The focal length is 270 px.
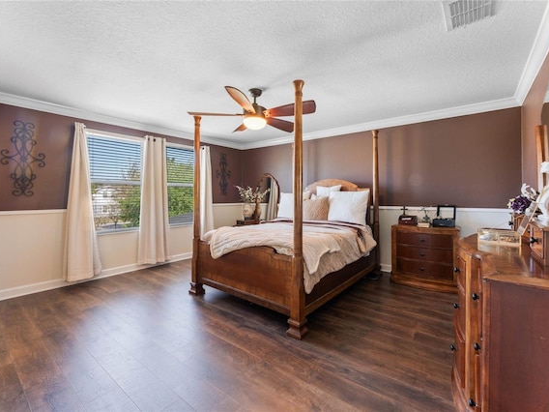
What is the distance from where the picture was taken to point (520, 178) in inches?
125

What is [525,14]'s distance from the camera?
1.76m

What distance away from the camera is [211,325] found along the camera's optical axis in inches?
97.3

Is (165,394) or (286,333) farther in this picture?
(286,333)

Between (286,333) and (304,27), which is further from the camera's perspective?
(286,333)

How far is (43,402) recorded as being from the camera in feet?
5.24

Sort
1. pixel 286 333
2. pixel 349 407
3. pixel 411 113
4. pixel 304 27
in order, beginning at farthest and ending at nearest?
1. pixel 411 113
2. pixel 286 333
3. pixel 304 27
4. pixel 349 407

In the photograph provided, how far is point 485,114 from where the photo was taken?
340 centimetres

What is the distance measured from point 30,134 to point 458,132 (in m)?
5.48

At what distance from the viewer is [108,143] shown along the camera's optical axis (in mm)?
4081

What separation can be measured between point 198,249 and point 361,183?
2706 millimetres

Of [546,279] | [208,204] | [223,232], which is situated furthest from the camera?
[208,204]

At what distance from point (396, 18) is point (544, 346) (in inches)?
79.0

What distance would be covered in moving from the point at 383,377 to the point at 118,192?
164 inches

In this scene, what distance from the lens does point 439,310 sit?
267 cm

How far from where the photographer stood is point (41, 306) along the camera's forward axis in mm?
2931

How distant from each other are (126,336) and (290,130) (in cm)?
260

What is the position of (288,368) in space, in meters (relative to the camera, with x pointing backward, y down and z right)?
(-1.86, 1.13, 0.10)

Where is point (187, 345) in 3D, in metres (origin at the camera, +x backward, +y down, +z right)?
(-2.15, 1.11, -0.69)

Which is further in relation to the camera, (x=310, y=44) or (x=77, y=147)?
(x=77, y=147)

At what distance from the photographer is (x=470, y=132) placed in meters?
3.50

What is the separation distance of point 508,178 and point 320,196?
7.86 feet

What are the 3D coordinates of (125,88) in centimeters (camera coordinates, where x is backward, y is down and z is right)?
(-296, -128, -163)
